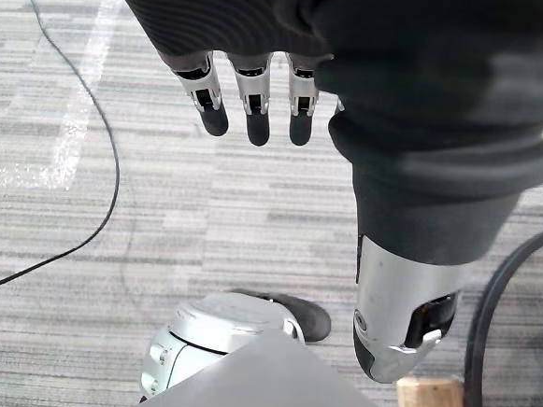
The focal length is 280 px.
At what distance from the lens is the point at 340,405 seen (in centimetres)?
15.7

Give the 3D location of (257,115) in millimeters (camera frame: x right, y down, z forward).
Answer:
(-9, -56, 182)

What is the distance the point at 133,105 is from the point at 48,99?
0.191 metres

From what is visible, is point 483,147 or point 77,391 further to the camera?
point 77,391

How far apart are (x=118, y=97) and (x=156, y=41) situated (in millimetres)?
675

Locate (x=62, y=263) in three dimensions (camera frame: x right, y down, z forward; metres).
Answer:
(-0.383, 0.111, 0.538)

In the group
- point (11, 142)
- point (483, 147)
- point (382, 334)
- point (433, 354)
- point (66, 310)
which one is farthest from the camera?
point (11, 142)

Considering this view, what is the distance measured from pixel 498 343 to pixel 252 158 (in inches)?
22.20

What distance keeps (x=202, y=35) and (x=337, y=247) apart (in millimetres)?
484

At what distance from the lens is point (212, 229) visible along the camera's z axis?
549 millimetres

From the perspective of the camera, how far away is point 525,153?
60 mm

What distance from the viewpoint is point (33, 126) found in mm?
642

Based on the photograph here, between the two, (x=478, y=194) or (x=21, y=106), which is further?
(x=21, y=106)

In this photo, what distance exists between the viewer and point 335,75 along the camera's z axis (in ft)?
0.217

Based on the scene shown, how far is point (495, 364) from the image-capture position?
0.449 meters

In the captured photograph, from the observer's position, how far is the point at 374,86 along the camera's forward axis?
6.0cm

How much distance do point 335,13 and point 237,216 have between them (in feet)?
1.673

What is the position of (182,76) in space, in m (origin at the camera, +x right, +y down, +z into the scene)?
(-0.039, -0.056, 0.128)

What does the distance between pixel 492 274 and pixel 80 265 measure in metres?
0.759

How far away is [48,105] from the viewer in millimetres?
660

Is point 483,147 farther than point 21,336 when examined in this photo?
No

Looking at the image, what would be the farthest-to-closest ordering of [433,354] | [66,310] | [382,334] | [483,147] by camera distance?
[66,310]
[433,354]
[382,334]
[483,147]

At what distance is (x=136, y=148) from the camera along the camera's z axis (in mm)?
618
